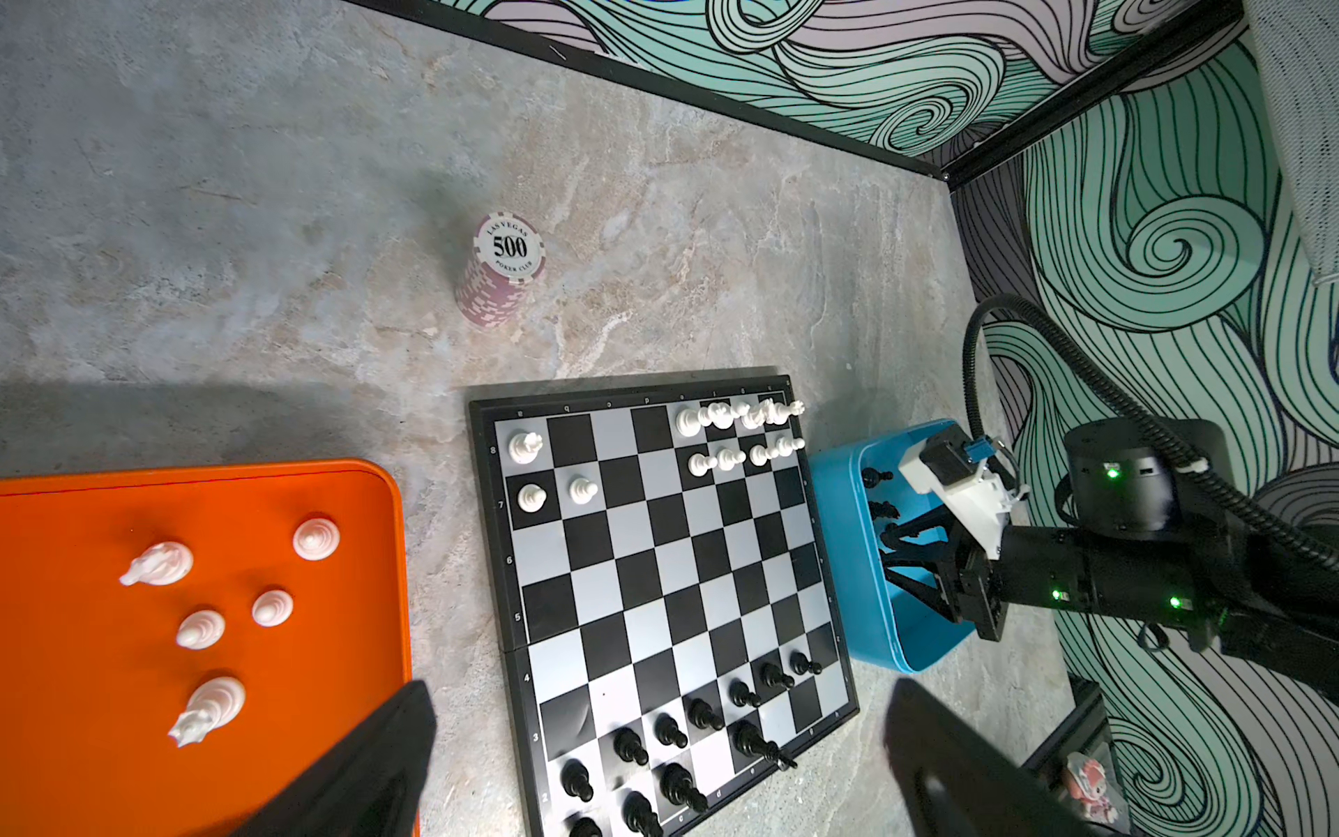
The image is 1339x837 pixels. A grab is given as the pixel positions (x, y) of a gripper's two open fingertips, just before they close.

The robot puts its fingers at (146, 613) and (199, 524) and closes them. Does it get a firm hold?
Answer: Yes

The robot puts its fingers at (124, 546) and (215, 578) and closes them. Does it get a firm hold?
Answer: Yes

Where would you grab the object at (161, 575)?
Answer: [[126, 550], [209, 579]]

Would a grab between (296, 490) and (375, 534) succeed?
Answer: No

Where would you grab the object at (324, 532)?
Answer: [[258, 499], [372, 576]]

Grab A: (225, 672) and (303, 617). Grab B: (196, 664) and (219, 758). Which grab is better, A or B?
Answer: B

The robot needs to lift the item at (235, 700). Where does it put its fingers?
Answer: [[169, 737], [257, 677]]

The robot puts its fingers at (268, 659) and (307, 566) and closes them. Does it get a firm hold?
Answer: No

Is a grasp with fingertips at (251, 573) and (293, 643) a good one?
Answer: Yes

